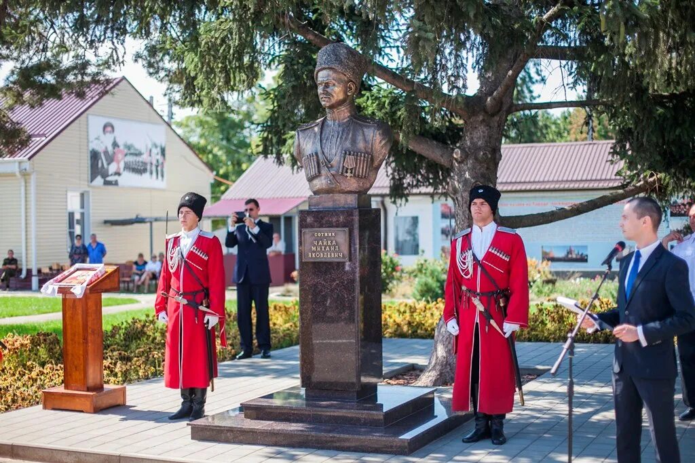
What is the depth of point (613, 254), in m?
5.020
